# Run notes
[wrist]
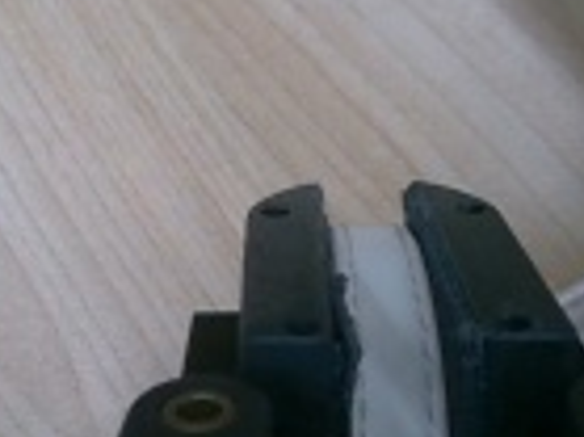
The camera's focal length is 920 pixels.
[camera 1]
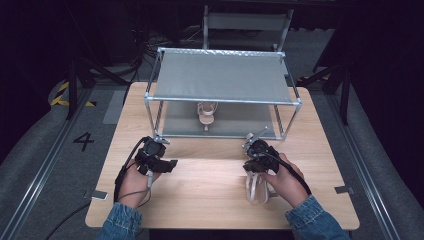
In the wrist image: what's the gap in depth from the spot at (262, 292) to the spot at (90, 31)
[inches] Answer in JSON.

{"result_in": 2.8}

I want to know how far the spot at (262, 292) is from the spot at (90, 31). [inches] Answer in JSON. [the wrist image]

{"result_in": 3.4}

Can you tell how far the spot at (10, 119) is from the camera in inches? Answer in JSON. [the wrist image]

{"result_in": 6.1}

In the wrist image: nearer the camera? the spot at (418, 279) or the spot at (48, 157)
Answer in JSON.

{"result": "spot at (418, 279)"}

